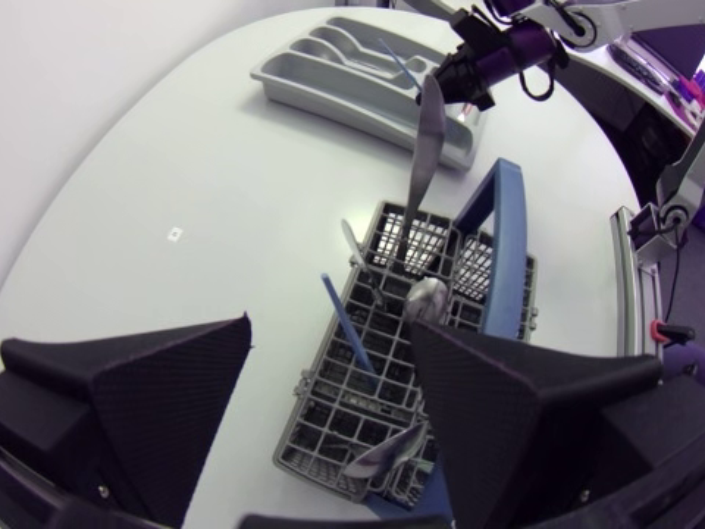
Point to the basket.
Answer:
[494,221]

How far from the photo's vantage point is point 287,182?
0.41 meters

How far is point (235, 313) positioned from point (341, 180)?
0.21 meters

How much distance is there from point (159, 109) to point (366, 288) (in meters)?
0.49

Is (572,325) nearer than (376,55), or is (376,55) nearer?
(572,325)

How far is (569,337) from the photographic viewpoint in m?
0.36

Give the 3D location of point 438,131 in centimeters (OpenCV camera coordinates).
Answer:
(5.4, -8.2, 19.0)

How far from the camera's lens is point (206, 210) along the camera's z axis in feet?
1.26

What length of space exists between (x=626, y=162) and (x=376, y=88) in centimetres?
205.5

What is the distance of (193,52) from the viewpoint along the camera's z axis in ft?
1.85

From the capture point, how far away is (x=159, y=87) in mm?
483

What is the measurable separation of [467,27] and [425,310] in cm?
31.1

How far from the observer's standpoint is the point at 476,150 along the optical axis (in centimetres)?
43.2

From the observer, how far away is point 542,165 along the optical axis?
48.6 cm

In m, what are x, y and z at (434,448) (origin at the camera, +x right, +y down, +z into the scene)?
(0.054, 0.122, 0.191)

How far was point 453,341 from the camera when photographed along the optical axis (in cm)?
7.7
